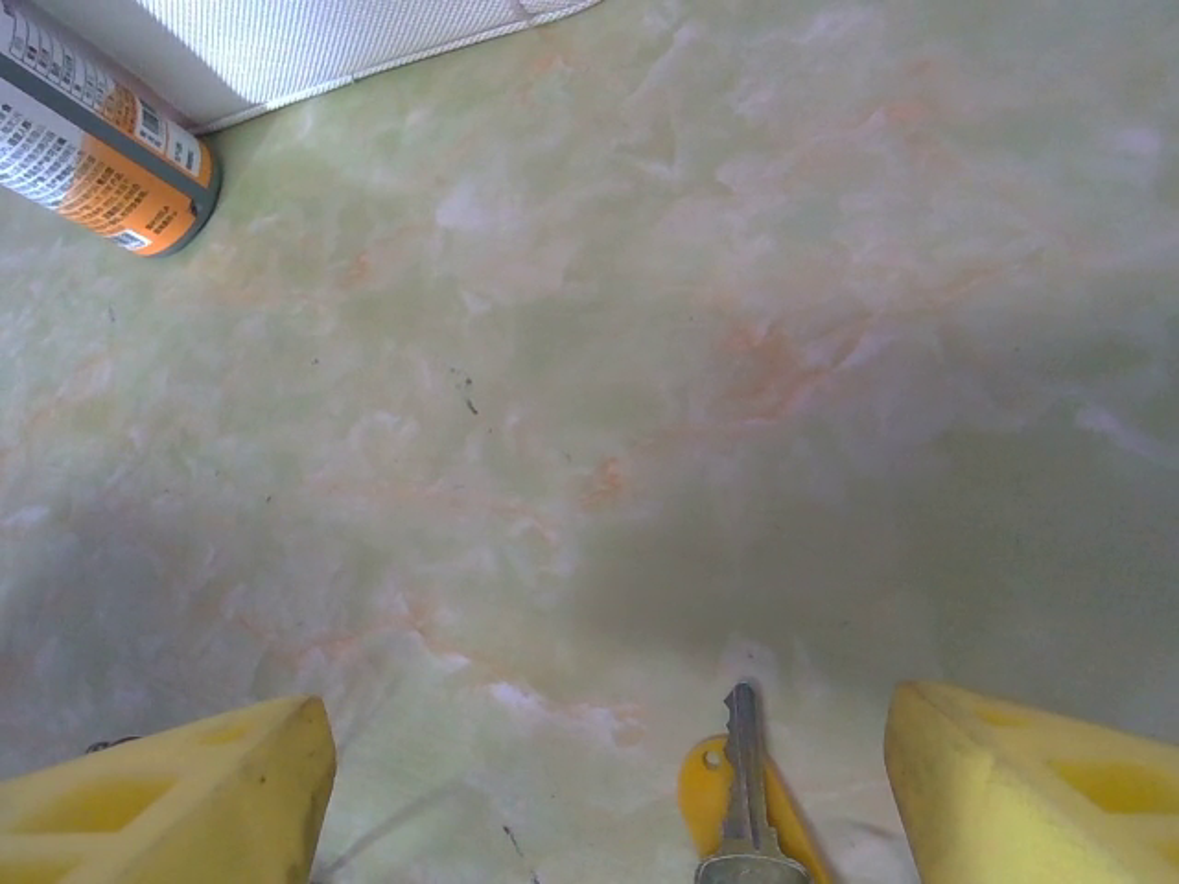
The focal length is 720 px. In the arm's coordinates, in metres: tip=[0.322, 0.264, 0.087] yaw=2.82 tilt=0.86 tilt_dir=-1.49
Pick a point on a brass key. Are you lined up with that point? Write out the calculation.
Brass key: at (737, 783)
Where the gripper would land if it went straight down: (745, 708)
Offset right in the image ≈ -0.003 m
Offset up in the image ≈ -0.015 m
Image right, in the arm's axes = (cos(yaw), sin(yaw)) = (cos(2.82), sin(2.82)) = (-0.949, 0.316)
Image up, in the arm's axes = (-sin(yaw), cos(yaw)) = (-0.316, -0.949)
Move = offset right * image right + offset up * image up = -0.003 * (-0.949, 0.316) + (-0.015) * (-0.316, -0.949) = (0.008, 0.013) m
Goal = tip + move = (0.322, 0.264) + (0.008, 0.013) = (0.330, 0.277) m
Distance to move = sqrt(0.008^2 + 0.013^2) = 0.015 m
Lined up (within 0.02 m)? 0.015 < 0.02, so yes
